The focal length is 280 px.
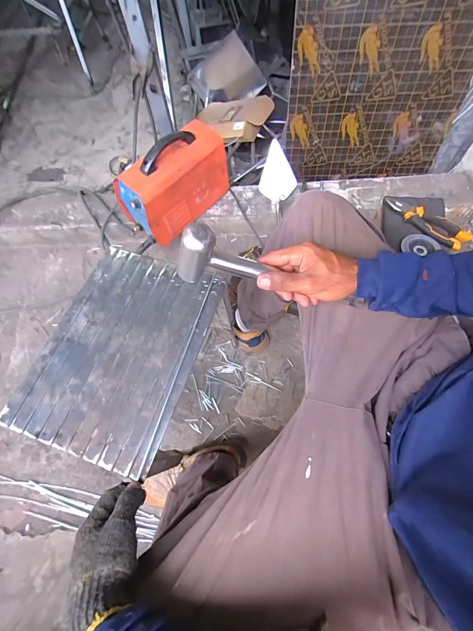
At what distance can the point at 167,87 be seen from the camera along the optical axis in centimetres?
114.2

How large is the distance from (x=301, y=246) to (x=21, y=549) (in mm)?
968

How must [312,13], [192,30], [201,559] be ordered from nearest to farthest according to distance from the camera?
[201,559], [312,13], [192,30]

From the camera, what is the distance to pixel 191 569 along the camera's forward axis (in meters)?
0.298

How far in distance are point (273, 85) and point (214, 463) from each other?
67.42 inches

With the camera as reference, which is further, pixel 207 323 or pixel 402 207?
pixel 402 207

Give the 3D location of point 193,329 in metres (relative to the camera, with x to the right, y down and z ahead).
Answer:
(-0.073, 0.023, 0.480)

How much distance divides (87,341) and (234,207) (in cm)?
69.3

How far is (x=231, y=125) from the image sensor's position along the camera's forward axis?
4.091ft

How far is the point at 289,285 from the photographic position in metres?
0.349

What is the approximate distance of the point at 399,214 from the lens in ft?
2.123

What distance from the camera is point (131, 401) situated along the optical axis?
442mm

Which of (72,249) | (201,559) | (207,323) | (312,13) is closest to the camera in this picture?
(201,559)

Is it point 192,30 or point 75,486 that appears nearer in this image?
point 75,486

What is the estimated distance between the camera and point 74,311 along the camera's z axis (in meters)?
0.510

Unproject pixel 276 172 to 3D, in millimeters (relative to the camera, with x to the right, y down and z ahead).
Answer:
(142, -508, 985)

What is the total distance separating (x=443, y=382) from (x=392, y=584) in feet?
0.737

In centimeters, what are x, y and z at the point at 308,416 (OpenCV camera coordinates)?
(9.8, 13.7, 37.9)

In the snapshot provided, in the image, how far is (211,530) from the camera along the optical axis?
0.319m

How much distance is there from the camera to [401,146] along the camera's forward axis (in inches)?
38.02

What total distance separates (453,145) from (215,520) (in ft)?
4.470

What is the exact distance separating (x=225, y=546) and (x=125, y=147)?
2.085m
